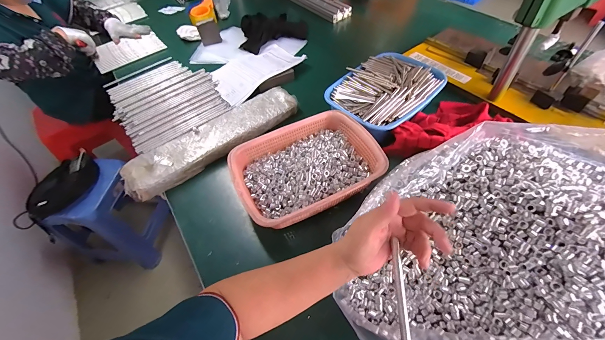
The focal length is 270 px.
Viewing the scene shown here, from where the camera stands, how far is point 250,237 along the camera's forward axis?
0.529m

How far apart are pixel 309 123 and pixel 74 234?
1.223 meters

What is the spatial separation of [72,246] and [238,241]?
1.210 m

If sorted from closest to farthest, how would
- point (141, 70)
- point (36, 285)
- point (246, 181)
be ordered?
point (246, 181)
point (141, 70)
point (36, 285)

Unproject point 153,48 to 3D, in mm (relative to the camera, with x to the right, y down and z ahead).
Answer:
(-554, -454, 1014)

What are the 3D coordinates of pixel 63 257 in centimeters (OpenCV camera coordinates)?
(-112.7, 41.2, 128.6)

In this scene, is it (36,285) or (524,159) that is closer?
(524,159)

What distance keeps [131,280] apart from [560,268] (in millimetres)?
1394

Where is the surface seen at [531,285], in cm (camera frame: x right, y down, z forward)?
(31.0, 15.6, 36.9)

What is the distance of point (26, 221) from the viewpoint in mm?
929

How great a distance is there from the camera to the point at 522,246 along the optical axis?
391mm

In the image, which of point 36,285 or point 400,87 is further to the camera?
point 36,285

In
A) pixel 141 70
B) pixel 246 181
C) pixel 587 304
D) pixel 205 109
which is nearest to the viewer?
pixel 587 304

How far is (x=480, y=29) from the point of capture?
96.5 centimetres

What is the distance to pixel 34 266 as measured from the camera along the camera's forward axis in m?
1.042

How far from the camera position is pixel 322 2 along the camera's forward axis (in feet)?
3.462

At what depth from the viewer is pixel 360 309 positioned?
0.420m

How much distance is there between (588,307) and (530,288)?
2.21 inches

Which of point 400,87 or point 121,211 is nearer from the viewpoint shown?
point 400,87

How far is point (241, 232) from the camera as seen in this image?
0.535 metres

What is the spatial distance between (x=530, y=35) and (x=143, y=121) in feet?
2.859

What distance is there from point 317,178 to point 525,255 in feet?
1.134

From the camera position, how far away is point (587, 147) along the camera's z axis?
448mm
